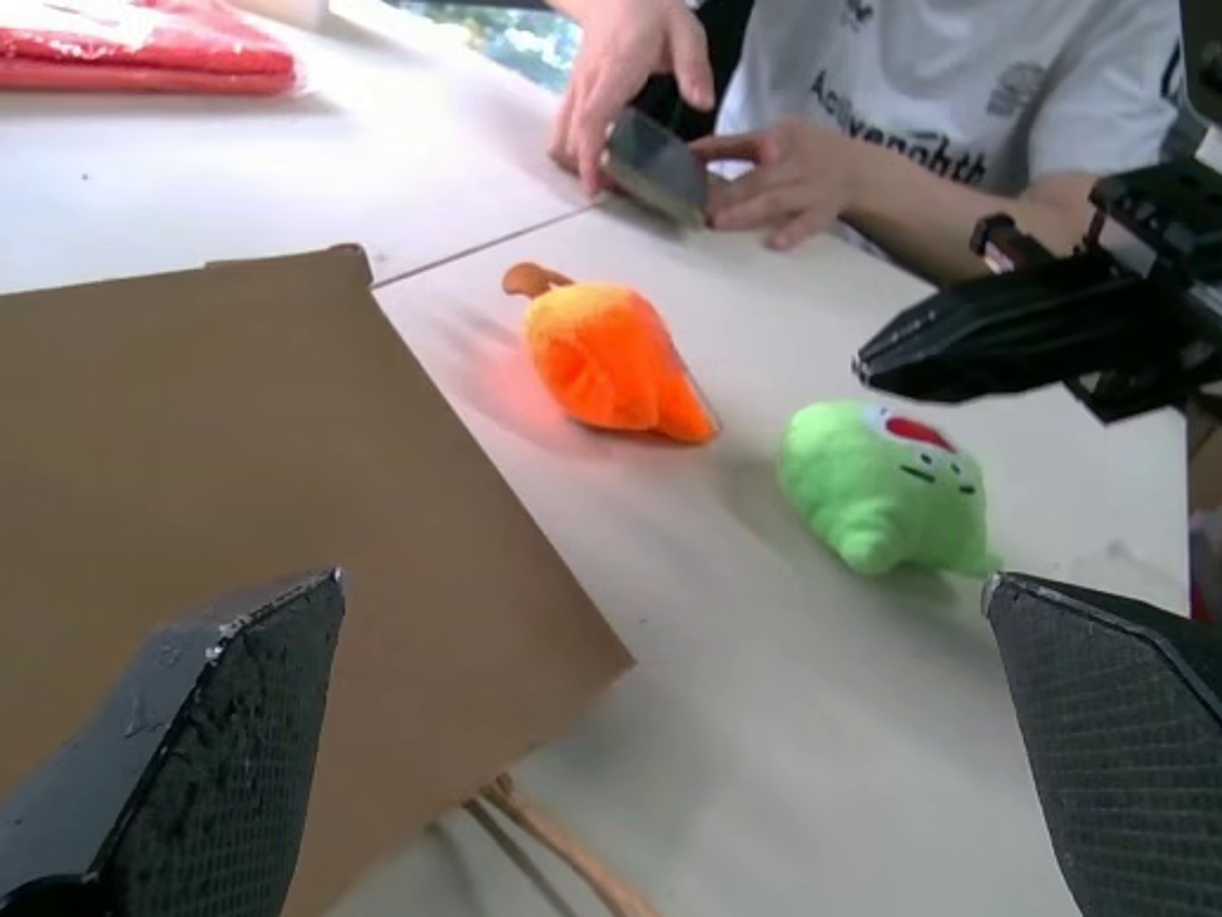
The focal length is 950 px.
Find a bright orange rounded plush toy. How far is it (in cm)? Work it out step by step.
Location: (606, 355)
Edges: (548, 387), (663, 326)
Size in the image = √((663 - 548)² + (387 - 326)²) = 130 px
Physical size ≈ 5.2 cm
Depth = focal length · physical size / size in the image = 950 · 5.2 / 130 = 38.0 cm
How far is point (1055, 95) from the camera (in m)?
0.736
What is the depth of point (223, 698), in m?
0.071
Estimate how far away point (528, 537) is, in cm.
27.2
